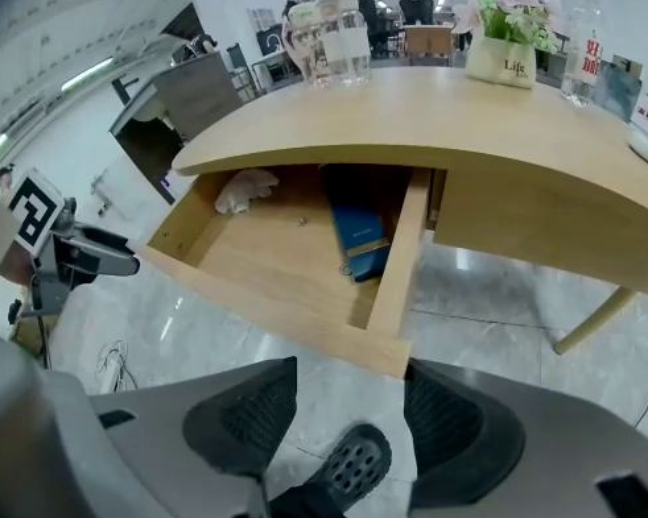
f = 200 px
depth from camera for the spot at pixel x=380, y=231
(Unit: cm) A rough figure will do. Roughly 18 cm
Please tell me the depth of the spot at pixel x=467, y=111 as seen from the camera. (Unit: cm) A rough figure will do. Roughly 13 cm
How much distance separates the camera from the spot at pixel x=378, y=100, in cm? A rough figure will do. Roughly 18 cm
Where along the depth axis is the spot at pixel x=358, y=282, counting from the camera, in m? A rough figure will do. Roughly 0.18 m
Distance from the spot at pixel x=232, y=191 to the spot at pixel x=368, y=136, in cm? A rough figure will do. Roughly 26 cm
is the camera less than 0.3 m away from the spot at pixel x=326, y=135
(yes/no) Yes
